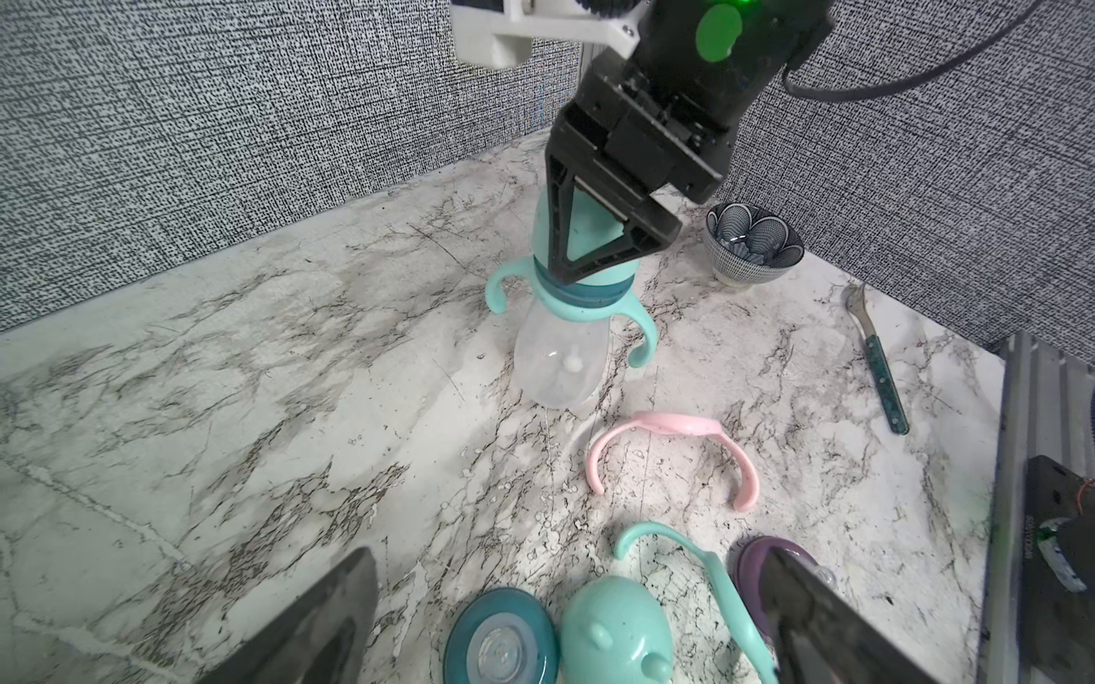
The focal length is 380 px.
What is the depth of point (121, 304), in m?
0.330
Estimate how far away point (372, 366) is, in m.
0.328
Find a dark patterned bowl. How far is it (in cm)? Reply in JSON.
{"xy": [753, 242], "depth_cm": 47.4}
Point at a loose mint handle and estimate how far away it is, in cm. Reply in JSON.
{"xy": [711, 568], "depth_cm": 24.1}
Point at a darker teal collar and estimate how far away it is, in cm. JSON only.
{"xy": [586, 294], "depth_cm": 23.4}
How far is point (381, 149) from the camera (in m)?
0.485
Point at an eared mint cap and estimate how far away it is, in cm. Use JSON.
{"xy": [617, 634], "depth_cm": 20.1}
